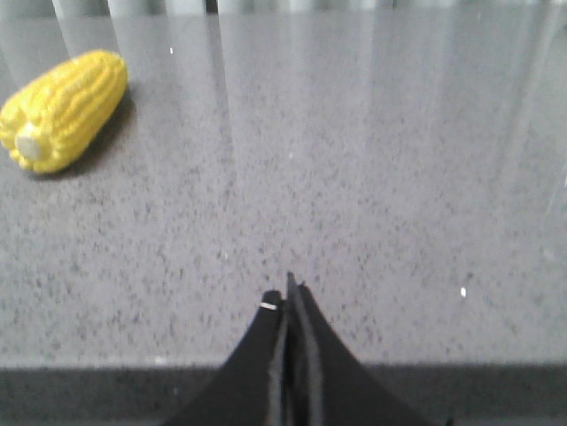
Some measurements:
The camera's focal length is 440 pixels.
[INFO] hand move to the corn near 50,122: 0.14m to the left / 0.02m up / 0.17m forward.
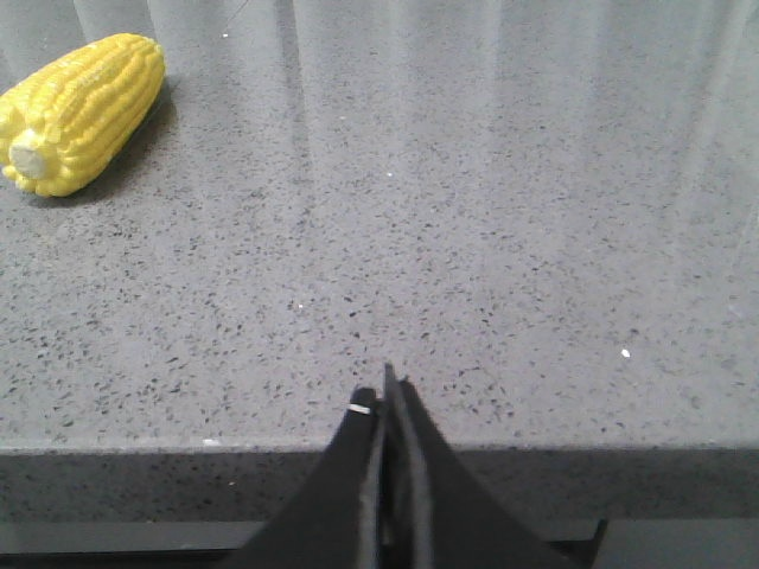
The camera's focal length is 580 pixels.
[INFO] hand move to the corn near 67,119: 0.14m to the left / 0.04m up / 0.17m forward.
